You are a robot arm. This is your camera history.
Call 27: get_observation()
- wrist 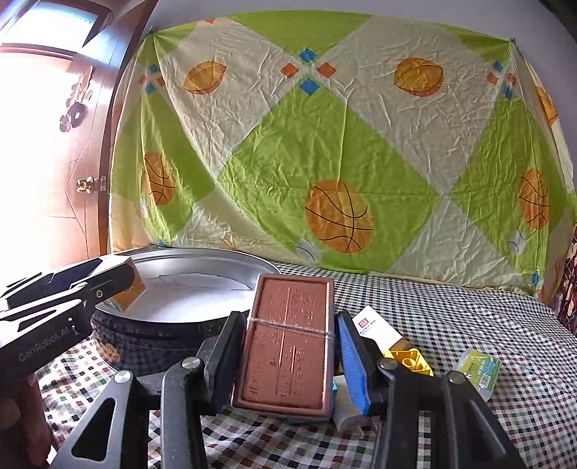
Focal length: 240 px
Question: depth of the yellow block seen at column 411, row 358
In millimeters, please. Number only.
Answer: 175

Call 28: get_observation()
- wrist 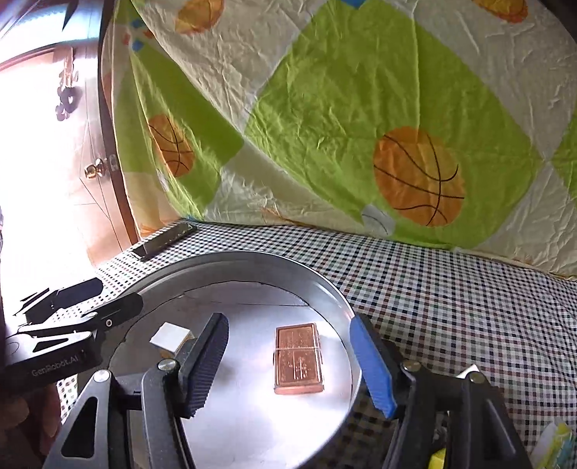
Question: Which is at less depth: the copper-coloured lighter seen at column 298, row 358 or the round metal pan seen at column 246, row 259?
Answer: copper-coloured lighter

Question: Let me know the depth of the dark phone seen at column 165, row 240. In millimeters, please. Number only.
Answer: 478

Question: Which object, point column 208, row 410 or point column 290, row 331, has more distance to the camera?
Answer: point column 290, row 331

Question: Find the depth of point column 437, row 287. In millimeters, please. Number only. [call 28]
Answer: 288

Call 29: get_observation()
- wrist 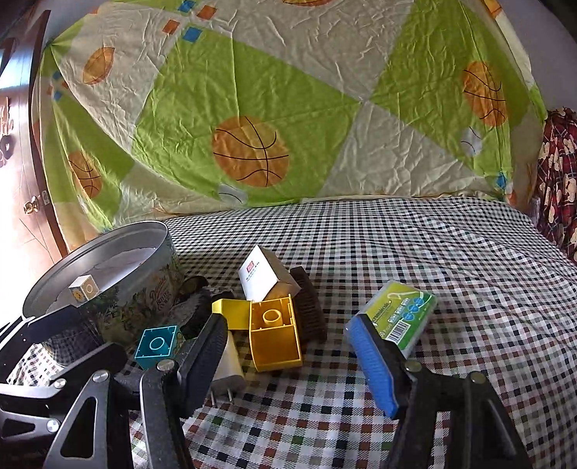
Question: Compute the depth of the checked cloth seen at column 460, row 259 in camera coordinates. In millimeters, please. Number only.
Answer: 248

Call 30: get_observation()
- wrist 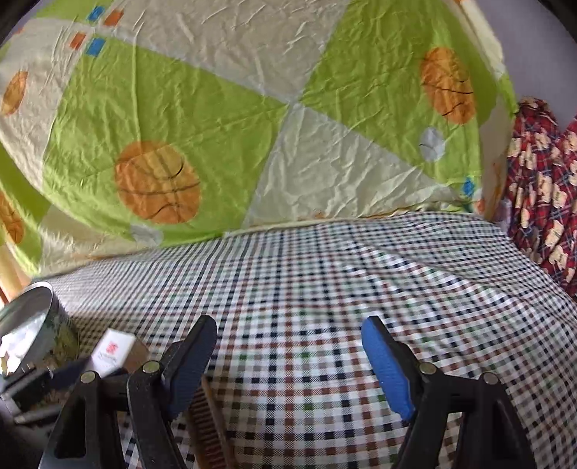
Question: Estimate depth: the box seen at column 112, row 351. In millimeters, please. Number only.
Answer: 142

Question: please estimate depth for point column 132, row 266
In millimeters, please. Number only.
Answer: 367

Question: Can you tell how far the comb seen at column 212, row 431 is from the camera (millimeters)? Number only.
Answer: 108

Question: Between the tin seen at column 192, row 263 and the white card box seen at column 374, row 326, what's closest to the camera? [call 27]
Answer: white card box

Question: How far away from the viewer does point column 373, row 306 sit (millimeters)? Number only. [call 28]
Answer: 273

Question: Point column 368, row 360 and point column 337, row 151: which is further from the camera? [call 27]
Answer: point column 337, row 151

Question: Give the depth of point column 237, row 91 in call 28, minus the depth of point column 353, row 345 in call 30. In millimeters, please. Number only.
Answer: 188

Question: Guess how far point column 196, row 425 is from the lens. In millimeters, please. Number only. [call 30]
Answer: 110

